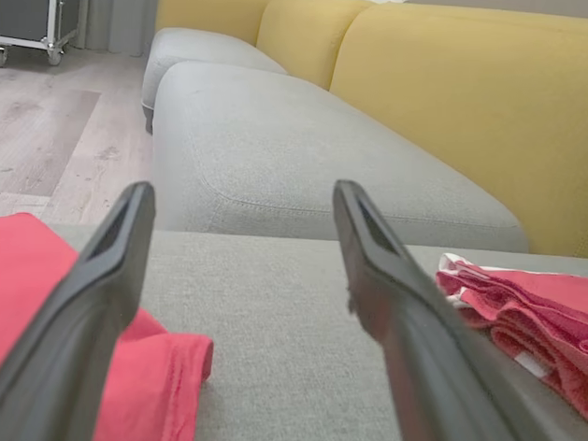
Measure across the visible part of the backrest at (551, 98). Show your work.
True size ≈ 40.2 cm
Edge pixels: (527, 233), (566, 18)
Size in pixels = √((566 − 527)² + (233 − 18)²) = 219 px
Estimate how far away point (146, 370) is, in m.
0.217
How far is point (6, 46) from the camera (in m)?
2.363
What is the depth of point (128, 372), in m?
0.215
